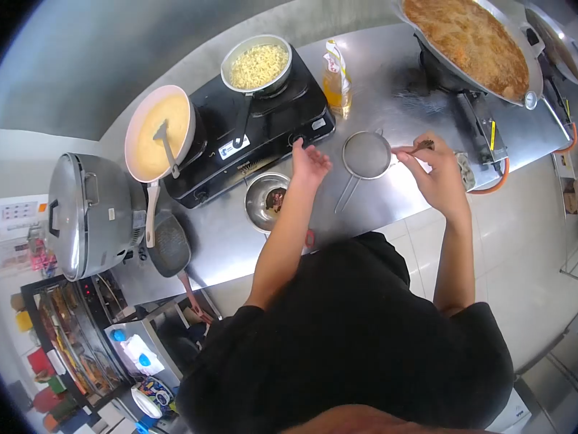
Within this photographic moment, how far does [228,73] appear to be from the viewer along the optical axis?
52.7 cm

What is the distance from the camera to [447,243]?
30.5 cm

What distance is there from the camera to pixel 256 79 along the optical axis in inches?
19.96

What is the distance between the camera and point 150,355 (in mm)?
970

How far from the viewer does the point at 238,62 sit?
0.520 m

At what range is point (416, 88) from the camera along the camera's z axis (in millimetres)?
582

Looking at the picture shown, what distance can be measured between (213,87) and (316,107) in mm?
359

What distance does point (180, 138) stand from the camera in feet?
1.912

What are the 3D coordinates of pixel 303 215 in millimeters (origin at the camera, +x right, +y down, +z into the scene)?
(30, -3, 465)

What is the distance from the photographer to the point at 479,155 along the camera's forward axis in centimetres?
54.3

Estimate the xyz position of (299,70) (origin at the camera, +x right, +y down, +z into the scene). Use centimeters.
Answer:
(2.5, -43.9, 56.1)

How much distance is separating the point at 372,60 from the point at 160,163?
946 mm

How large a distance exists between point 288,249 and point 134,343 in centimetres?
138.6

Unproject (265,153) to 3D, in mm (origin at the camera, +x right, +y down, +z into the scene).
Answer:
(-87, -228, 775)

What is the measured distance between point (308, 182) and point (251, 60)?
0.404m

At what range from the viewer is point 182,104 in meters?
0.562
